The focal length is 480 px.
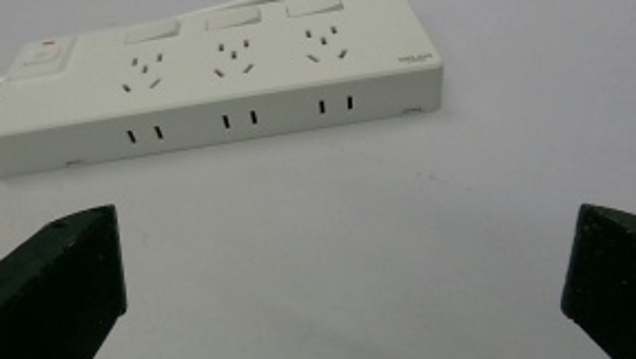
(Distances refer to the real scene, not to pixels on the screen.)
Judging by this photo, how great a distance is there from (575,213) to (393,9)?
134mm

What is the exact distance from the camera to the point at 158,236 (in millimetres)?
188

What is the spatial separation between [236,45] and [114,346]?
0.493 feet

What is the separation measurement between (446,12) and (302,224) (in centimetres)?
18.0

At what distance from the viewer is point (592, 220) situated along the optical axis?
8.9 centimetres

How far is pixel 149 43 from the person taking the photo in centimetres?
25.0

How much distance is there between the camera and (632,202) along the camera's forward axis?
7.08 inches

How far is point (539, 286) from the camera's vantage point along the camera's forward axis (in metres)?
0.16

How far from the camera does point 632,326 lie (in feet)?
0.27

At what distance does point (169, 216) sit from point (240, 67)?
7.7cm

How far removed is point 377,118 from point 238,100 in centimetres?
6.5

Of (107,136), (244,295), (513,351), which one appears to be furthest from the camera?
(107,136)

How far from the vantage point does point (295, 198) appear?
0.20 m

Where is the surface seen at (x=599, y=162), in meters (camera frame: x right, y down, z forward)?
(0.112, -0.006, 0.196)

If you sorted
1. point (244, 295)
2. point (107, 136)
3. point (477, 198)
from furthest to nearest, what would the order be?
point (107, 136) → point (477, 198) → point (244, 295)

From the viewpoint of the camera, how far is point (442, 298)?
0.16 m

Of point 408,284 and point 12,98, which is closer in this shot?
point 408,284

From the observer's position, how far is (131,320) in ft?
0.53

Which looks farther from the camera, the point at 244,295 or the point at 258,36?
the point at 258,36

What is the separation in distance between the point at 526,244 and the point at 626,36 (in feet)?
0.52

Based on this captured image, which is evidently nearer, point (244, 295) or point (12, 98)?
point (244, 295)

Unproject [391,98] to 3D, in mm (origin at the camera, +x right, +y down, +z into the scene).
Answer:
(33, -36, 220)

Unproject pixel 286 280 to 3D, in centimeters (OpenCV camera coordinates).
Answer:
(-1.1, 3.6, 16.9)
